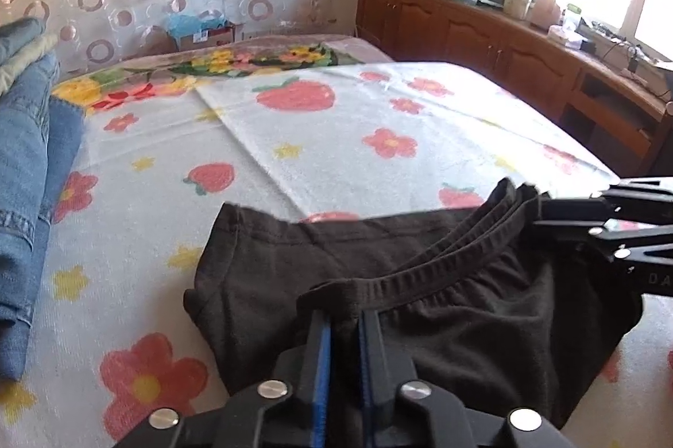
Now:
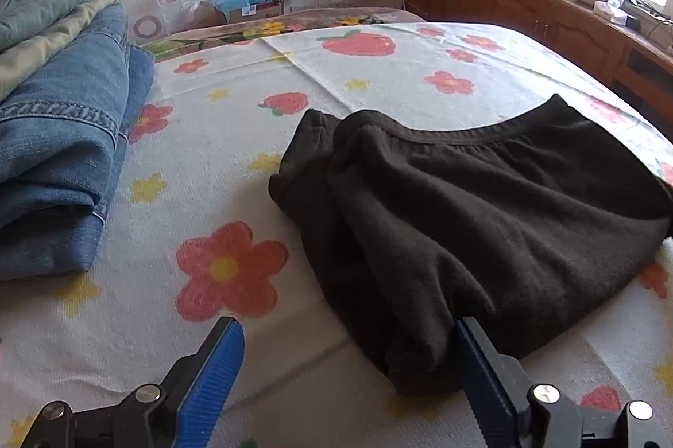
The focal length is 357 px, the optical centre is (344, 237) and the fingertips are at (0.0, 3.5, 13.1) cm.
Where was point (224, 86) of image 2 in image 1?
[151, 153]
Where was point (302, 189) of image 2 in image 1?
[217, 309]
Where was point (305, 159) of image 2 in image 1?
[220, 270]
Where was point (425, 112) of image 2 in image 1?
[360, 186]
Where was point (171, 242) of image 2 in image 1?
[95, 352]
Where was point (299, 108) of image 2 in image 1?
[224, 184]
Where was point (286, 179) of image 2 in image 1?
[201, 297]
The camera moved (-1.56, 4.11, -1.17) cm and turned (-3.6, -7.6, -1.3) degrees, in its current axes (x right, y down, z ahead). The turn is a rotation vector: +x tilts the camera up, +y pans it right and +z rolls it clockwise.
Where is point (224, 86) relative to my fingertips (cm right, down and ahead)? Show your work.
Match in image 1: (151, 153)
Lens distortion: too large to triangulate
Depth ≈ 25.9 cm
Right of the camera ≈ -9.7 cm
Down from the camera ≈ -12.2 cm
From the fingertips = (right, down, depth) - fingertips = (-9.7, -12.2, 25.9) - (0.0, 3.5, 13.1) = (-9.7, -15.7, 12.8) cm
Would closing now pinch that exact spot? no
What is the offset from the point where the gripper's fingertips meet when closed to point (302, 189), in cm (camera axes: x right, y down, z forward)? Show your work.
Match in image 1: (217, 309)
Lens distortion: small
Without the rotation = (217, 309) rotated by (3.6, 7.6, 1.3) degrees = (268, 281)
Parallax in y = 281 - 189 = 92 px
Pixels from centre = 281 - 237 = 44 px
Depth = (focal length × move down - pixels from centre × move ahead) / parallax = (357 × 4.11 - 44 × (-1.17)) / 92 = (1467.27 - (-51.48)) / 92 = 1518.75 / 92 = 16.5 cm
Right of the camera = (x - centre x) × depth / focal length = (302 - 344) × 16.5 / 357 = -1.9 cm
Down from the camera = (y - centre y) × depth / focal length = (189 - 237) × 16.5 / 357 = -2.2 cm
From the fingertips = (right, down, depth) - fingertips = (-1.9, -2.2, 16.5) - (0.0, 3.5, 13.1) = (-1.9, -5.7, 3.4) cm
Would closing now pinch that exact spot? no
